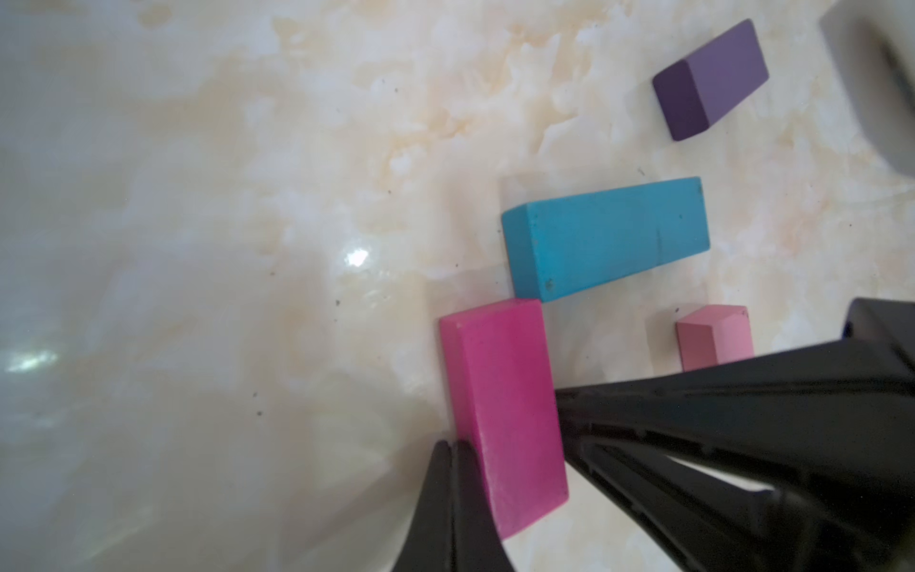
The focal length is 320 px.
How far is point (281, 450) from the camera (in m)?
0.081
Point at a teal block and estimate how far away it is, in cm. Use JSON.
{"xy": [579, 241], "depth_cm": 10.3}
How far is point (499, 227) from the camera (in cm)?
10.8
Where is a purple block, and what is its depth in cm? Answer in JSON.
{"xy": [700, 88], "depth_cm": 13.2}
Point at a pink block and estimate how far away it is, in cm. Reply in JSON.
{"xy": [713, 332], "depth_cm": 13.0}
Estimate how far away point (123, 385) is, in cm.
6.9
